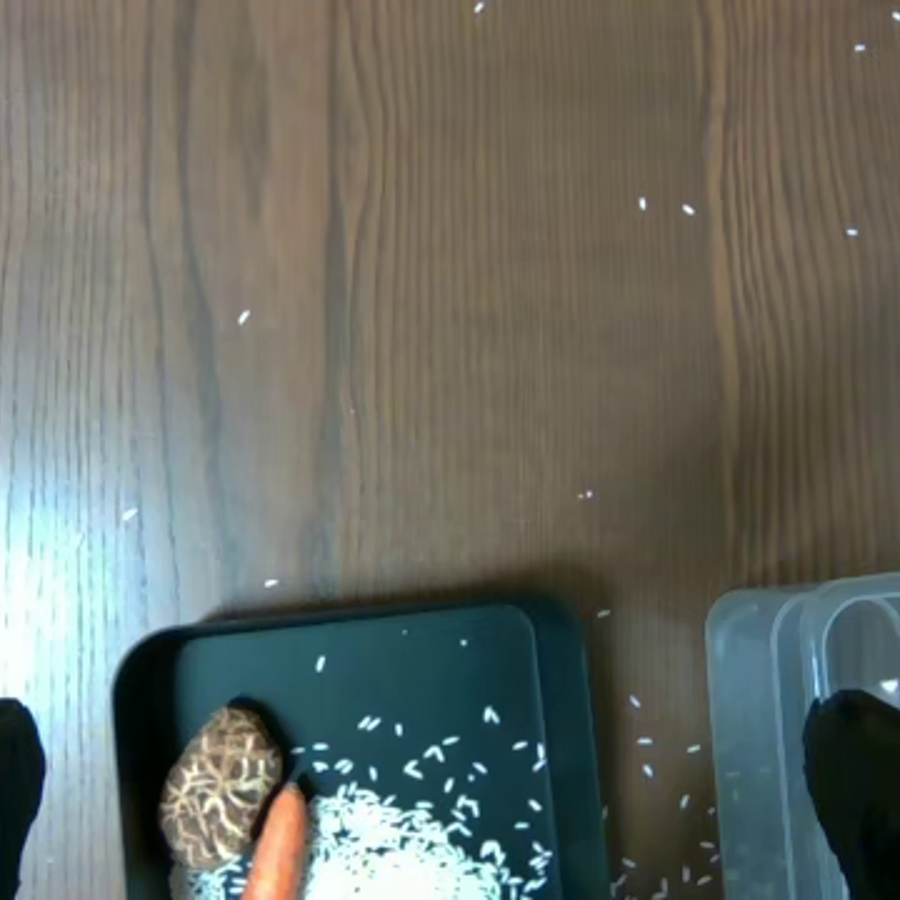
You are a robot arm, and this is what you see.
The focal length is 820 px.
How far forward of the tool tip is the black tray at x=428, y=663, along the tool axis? About 212 mm
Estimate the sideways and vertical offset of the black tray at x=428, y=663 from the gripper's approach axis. Right by 1 mm, then down by 171 mm
